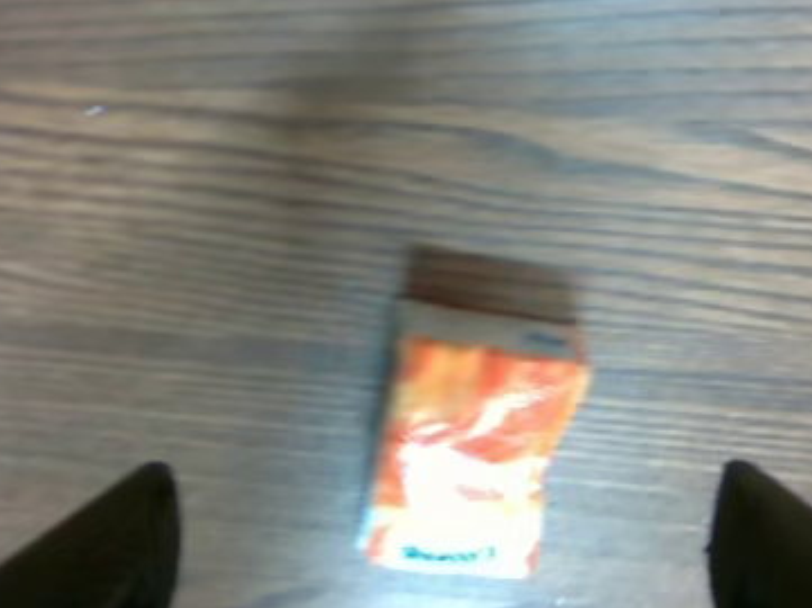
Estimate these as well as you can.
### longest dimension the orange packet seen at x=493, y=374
About 2.9 in

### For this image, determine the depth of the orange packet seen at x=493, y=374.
About 7.5 in

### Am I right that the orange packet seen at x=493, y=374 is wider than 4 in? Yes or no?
No

